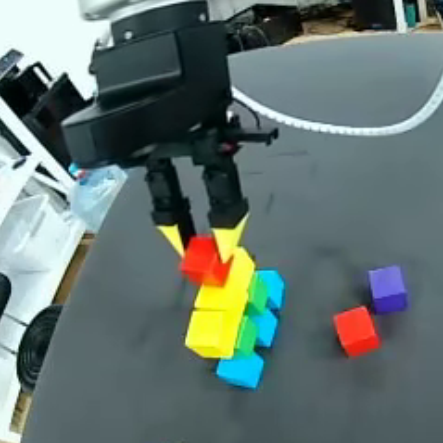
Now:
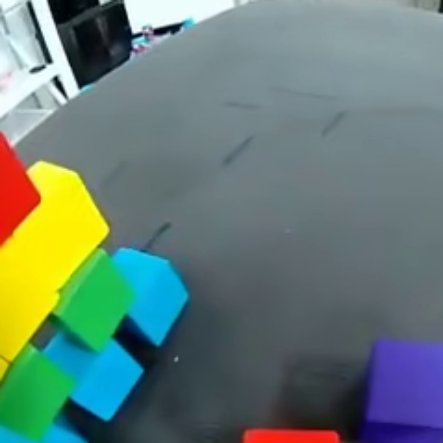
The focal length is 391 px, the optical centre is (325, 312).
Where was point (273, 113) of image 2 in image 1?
[277, 173]
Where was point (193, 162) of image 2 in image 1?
[247, 217]
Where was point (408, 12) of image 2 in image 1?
[327, 45]
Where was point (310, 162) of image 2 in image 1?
[311, 199]
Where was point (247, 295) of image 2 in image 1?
[309, 274]
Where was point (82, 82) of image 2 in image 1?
[62, 160]
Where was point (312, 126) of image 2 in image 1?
[303, 176]
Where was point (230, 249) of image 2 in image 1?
[292, 256]
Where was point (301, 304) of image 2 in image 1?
[334, 270]
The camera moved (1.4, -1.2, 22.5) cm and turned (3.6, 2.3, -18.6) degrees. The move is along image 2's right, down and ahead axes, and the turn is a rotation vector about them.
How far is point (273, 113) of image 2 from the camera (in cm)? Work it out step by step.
In image 1: (277, 173)
Lens distortion: too large to triangulate
Depth ≈ 27.2 cm
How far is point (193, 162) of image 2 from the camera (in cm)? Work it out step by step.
In image 1: (247, 217)
Lens distortion: too large to triangulate
Depth ≈ 24.3 cm
